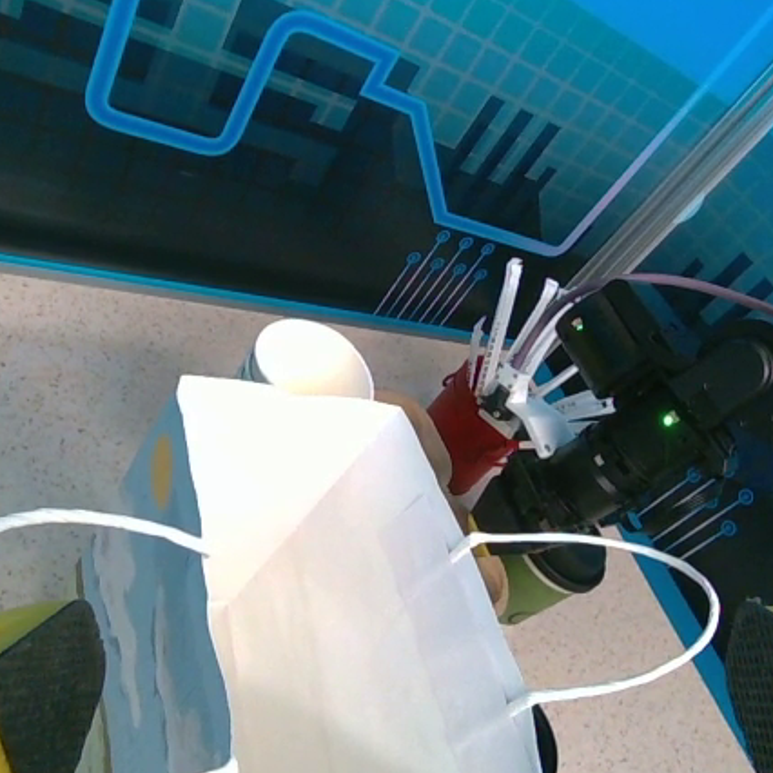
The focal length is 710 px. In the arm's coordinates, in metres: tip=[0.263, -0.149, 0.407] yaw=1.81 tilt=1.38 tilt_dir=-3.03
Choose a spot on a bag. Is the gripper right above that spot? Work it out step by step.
Bag: pixel (352, 621)
Going straight down, the gripper lands: below the picture
Error right in the picture ~ 0.098 m
Error up in the picture ~ 0.141 m
Picture right, in the arm's axes = (cos(yaw), sin(yaw)) = (cos(1.81), sin(1.81)) = (-0.237, 0.972)
Picture up, in the arm's axes = (-sin(yaw), cos(yaw)) = (-0.972, -0.237)
Move = error right * picture right + error up * picture up = 0.098 * (-0.237, 0.972) + 0.141 * (-0.972, -0.237) = (-0.160, 0.062) m
Goal = tip + move = (0.263, -0.149) + (-0.160, 0.062) = (0.103, -0.087) m
Length of the move = sqrt((-0.160)**2 + 0.062**2) = 0.172 m
Lined up (within 0.02 m)? 0.172 >= 0.02, so no
